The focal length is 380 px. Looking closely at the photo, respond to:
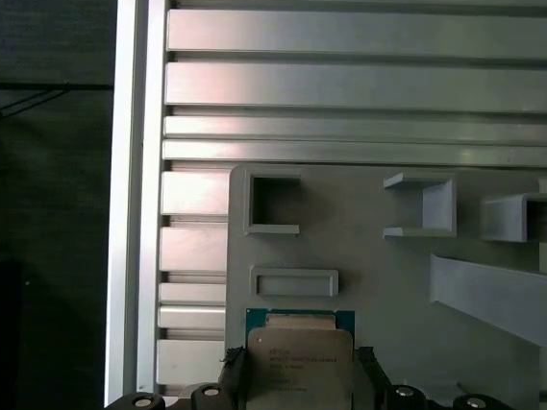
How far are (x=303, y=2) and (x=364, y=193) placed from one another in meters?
0.15

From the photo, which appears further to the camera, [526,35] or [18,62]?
[18,62]

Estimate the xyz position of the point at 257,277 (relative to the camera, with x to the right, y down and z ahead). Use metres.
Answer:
(-0.011, 0.048, 0.251)

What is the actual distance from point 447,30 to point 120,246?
0.929 ft

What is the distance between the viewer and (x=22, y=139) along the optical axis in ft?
3.74

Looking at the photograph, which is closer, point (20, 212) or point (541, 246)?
point (541, 246)

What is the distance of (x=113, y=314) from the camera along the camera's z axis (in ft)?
0.88

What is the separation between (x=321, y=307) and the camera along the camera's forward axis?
260 mm

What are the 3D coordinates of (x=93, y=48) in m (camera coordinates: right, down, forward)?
(-0.542, -0.473, 1.154)

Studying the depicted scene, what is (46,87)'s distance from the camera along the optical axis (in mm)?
986

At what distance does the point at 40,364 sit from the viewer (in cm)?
108.3

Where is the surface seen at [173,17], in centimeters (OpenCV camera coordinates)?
(-7.3, -13.7, 28.0)

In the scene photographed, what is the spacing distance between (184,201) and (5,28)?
1287mm

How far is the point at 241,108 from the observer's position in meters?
0.28

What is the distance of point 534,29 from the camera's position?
276mm

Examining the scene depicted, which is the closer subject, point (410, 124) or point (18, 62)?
point (410, 124)

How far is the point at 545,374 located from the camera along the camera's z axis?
26.3cm

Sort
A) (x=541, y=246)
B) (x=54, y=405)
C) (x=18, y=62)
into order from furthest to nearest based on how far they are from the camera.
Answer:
(x=18, y=62)
(x=54, y=405)
(x=541, y=246)

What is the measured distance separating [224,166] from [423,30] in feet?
0.58

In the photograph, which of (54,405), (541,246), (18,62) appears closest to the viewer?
(541,246)

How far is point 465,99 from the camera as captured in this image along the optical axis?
27.5 cm

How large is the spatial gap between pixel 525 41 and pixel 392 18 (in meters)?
0.10

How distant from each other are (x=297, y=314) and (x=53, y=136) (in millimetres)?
1208
